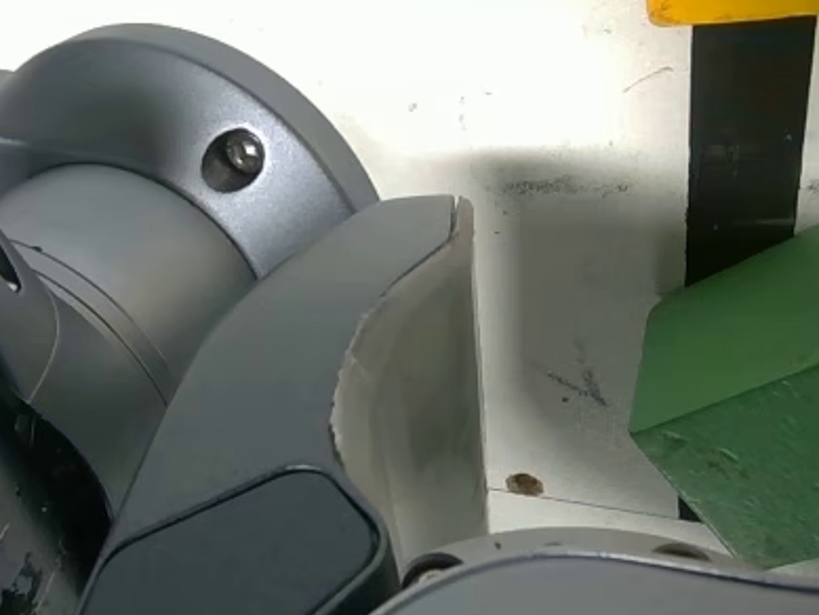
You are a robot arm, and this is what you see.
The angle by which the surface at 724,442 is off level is 2°.
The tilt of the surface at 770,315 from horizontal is 89°.
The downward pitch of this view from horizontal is 48°.
